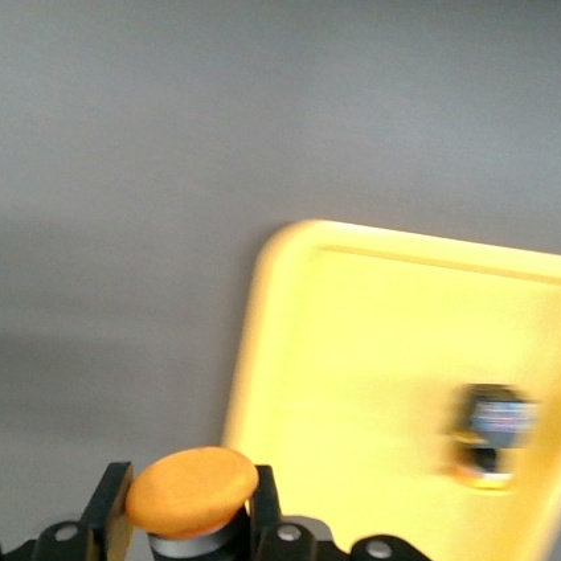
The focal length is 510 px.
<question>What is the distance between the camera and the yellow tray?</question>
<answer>About 369 mm</answer>
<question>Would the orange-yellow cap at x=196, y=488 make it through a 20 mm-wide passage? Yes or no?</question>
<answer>No</answer>
